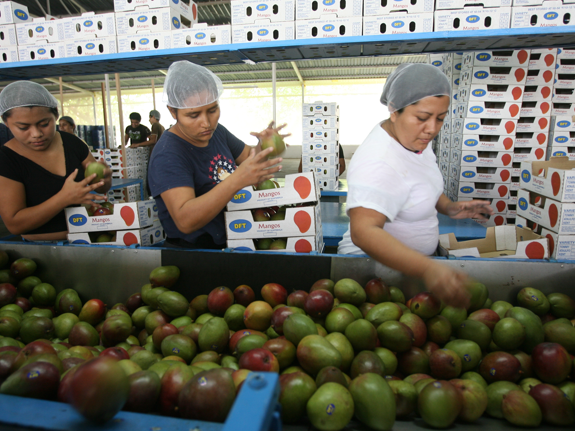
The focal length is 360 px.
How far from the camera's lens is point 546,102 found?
4.73 m

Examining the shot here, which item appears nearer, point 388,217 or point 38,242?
point 388,217

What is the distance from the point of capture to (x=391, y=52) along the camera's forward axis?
11.4 ft

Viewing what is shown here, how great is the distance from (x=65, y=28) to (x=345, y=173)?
9.91 m

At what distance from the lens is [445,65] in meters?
5.95

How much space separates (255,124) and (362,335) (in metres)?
21.5

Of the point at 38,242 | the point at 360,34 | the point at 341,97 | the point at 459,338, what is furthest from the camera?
the point at 341,97

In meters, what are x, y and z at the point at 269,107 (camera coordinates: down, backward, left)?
(-6.29, -21.06, 1.07)

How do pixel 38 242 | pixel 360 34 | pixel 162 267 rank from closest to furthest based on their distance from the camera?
1. pixel 162 267
2. pixel 38 242
3. pixel 360 34

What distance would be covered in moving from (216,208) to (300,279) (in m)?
0.53

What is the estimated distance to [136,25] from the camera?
11.5 feet

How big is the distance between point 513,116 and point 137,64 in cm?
453

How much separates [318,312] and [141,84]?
74.1 feet

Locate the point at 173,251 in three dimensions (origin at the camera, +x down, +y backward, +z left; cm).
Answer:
(18, -186, 59)

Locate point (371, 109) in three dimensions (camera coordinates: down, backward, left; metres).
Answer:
(-5.99, -20.55, -4.75)

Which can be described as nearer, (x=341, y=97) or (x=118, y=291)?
(x=118, y=291)

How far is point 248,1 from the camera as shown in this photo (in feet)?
10.8

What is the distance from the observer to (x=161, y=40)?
11.4 ft

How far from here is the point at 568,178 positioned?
2.15m

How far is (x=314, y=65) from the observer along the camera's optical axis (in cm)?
1764

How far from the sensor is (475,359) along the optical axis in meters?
1.26

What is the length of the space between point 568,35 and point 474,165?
1.99 meters

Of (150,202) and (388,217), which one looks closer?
(388,217)
